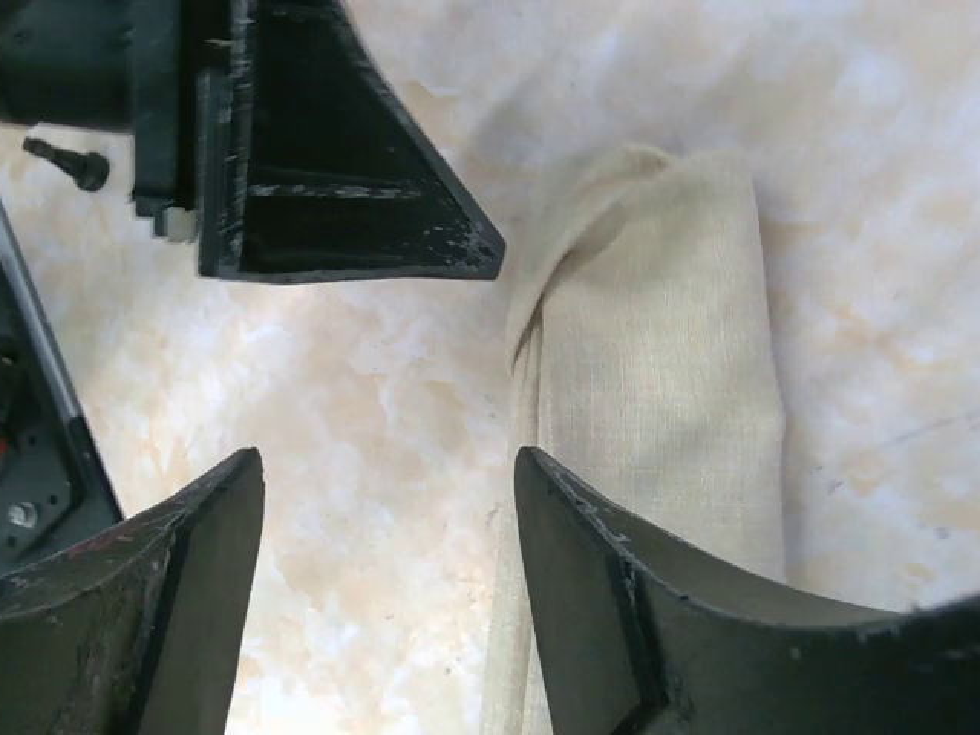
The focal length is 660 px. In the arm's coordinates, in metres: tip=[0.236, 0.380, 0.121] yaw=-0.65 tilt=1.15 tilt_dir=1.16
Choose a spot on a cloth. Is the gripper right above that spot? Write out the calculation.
Cloth: at (646, 391)
Spot straight below the gripper: (531, 486)
Error right in the image ≈ 0.044 m
Error up in the image ≈ 0.032 m
Image right, in the arm's axes = (cos(yaw), sin(yaw)) = (cos(-0.65), sin(-0.65)) = (0.796, -0.605)
Image up, in the arm's axes = (-sin(yaw), cos(yaw)) = (0.605, 0.796)
Move = error right × image right + error up × image up = 0.044 × (0.796, -0.605) + 0.032 × (0.605, 0.796) = (0.054, -0.001) m
Goal = tip + move = (0.236, 0.380) + (0.054, -0.001) = (0.290, 0.379) m
Length of the move = √(0.054² + (-0.001)²) = 0.054 m
Lined up (within 0.02 m)? 0.054 ≥ 0.02, so no
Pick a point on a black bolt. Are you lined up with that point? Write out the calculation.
Black bolt: at (83, 167)
Spot straight below the gripper: (531, 486)
Error right in the image ≈ -0.256 m
Error up in the image ≈ 0.187 m
Image right, in the arm's axes = (cos(yaw), sin(yaw)) = (cos(-0.65), sin(-0.65)) = (0.796, -0.605)
Image up, in the arm's axes = (-sin(yaw), cos(yaw)) = (0.605, 0.796)
Move = error right × image right + error up × image up = -0.256 × (0.796, -0.605) + 0.187 × (0.605, 0.796) = (-0.091, 0.304) m
Goal = tip + move = (0.236, 0.380) + (-0.091, 0.304) = (0.145, 0.684) m
Length of the move = √((-0.091)² + 0.304²) = 0.317 m
Lined up (within 0.02 m)? 0.317 ≥ 0.02, so no
